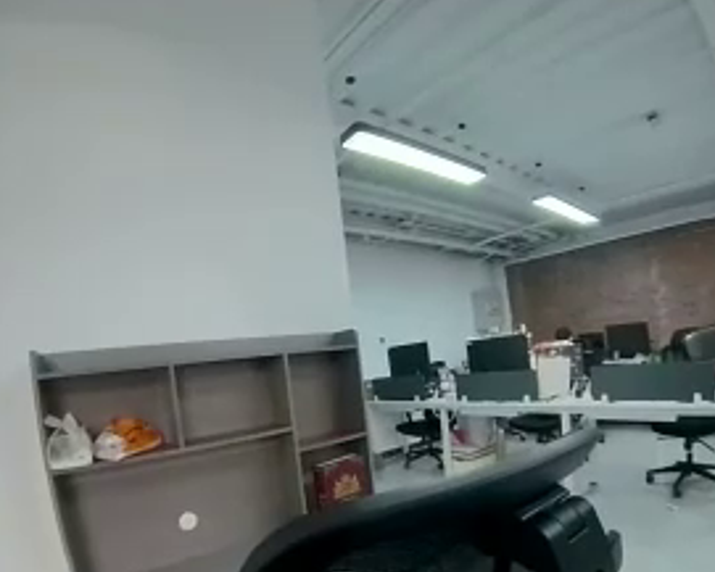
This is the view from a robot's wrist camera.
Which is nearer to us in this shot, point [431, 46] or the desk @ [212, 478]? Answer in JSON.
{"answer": "desk @ [212, 478]"}

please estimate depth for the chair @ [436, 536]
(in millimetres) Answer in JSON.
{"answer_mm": 186}

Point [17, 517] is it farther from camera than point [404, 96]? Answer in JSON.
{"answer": false}

